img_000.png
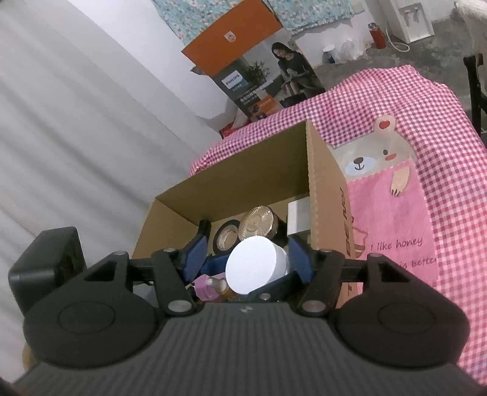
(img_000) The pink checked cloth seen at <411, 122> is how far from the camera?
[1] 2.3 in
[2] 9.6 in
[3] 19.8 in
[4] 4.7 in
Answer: 2
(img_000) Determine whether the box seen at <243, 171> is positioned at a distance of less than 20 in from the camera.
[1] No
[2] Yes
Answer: 2
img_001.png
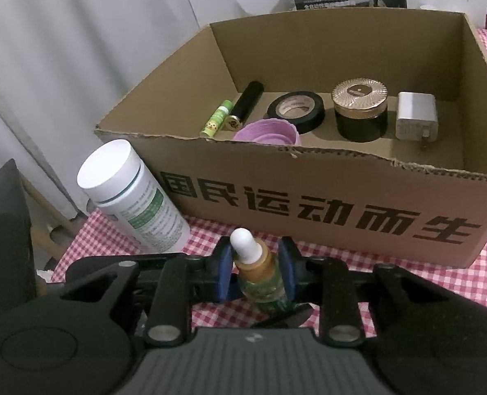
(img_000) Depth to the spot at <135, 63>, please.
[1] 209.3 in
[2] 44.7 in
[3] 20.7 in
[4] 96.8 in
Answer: 2
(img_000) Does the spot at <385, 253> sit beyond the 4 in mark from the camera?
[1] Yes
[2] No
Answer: 1
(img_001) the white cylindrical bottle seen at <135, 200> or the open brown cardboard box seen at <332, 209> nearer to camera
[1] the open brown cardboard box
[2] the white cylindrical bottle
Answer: 1
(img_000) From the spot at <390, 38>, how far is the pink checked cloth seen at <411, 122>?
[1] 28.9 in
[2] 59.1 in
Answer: 2
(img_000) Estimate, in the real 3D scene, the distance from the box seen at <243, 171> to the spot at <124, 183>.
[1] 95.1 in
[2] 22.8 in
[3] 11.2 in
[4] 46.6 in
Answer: 4
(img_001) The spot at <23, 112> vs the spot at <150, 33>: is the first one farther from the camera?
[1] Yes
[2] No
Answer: 2
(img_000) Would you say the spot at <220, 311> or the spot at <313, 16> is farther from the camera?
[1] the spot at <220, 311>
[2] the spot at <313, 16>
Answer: 2
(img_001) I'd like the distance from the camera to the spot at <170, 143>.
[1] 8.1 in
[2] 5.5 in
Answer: 1
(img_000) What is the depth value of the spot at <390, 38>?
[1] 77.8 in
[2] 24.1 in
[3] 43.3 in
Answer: 3
